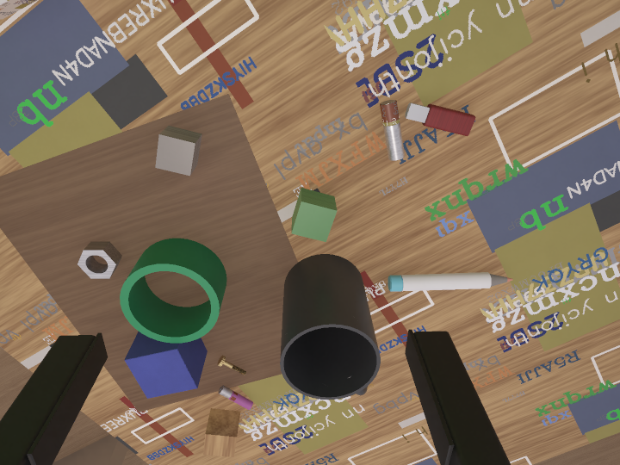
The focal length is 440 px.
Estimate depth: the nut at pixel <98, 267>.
43.7 centimeters.
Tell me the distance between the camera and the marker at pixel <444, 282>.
44.4 centimeters.
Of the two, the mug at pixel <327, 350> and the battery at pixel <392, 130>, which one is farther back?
The mug.
